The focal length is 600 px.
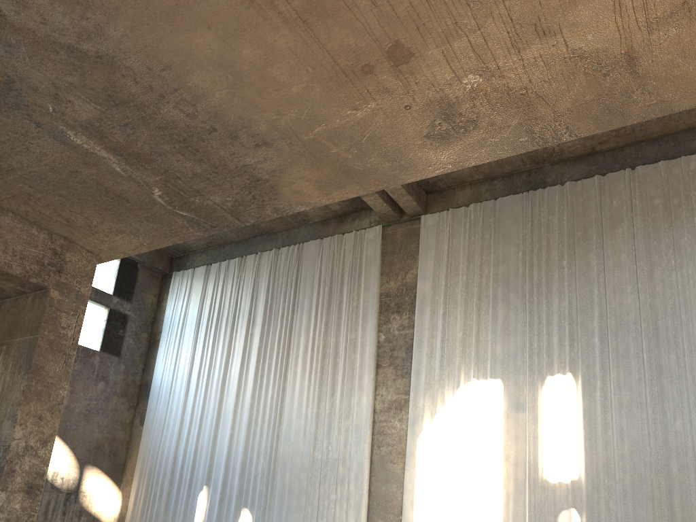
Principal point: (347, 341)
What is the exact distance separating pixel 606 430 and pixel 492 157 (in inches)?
312

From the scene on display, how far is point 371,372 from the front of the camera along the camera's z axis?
45.7ft

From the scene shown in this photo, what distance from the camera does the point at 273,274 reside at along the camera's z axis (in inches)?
655

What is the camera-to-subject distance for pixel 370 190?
16.4 feet

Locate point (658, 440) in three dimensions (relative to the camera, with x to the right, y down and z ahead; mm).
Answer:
(5387, 1703, 10347)

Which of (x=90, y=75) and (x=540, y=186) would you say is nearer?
(x=90, y=75)

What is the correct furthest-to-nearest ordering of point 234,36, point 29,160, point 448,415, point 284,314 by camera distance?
point 284,314 > point 448,415 > point 29,160 > point 234,36

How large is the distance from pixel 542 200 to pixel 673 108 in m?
9.51

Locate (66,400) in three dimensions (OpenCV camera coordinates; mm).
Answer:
(-7721, 1614, 16371)

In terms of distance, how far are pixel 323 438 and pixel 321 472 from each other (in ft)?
2.59

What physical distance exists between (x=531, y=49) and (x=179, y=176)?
9.71ft

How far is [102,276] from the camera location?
138 ft

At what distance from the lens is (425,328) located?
13.5m

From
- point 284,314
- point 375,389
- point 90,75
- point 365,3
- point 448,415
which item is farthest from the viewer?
point 284,314

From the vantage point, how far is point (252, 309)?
16717 mm

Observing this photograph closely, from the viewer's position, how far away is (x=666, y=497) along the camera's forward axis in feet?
32.9

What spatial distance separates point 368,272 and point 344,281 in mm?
709

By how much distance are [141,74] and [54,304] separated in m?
3.15

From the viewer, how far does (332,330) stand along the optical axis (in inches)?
585

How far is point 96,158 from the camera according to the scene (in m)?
4.89

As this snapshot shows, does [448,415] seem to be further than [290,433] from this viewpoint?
No

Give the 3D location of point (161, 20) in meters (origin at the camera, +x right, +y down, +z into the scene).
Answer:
(-1.09, -1.88, 3.49)

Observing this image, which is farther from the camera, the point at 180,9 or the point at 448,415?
the point at 448,415
